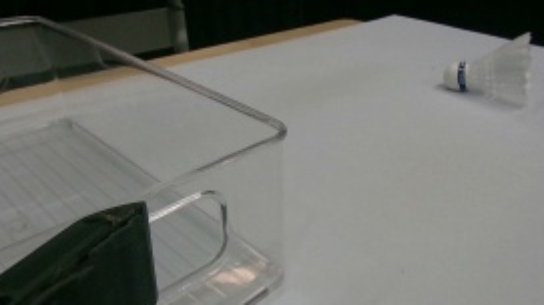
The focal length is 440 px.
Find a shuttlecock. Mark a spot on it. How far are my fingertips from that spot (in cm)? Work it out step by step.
Where the fingertips would meet: pixel (364, 233), depth ~ 11.4 cm
Shuttlecock: pixel (492, 71), depth ~ 41.3 cm
Forward = object depth - fingertip depth = 41.3 - 11.4 = 29.9 cm
Right of the fingertips ~ 14.8 cm
Down from the fingertips ~ -13.5 cm
Total distance = sqrt(forward**2 + right**2 + down**2) = sqrt(29.9**2 + 14.8**2 + (-13.5)**2) = 36.0 cm
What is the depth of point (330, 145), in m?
0.323
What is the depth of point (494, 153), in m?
0.324
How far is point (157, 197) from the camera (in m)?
0.131
